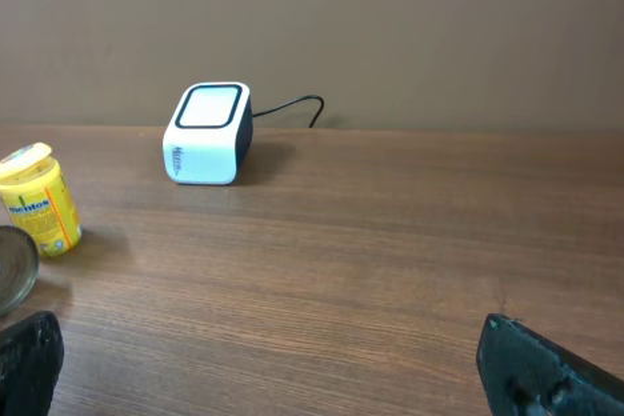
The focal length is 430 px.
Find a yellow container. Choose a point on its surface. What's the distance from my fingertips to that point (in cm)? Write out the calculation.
Where the fingertips would meet: at (269, 333), depth ≈ 9.5 cm
Yellow container: at (32, 190), depth ≈ 38.5 cm
Ahead = object depth - fingertip depth = 38.5 - 9.5 = 29.0 cm
Right of the fingertips ≈ -21.3 cm
Down from the fingertips ≈ -2.1 cm
Distance = √(ahead² + right² + down²) = √(29.0² + (-21.3)² + (-2.1)²) = 36.0 cm
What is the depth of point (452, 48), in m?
0.547
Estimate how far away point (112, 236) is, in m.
0.441
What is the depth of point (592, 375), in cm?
6.5
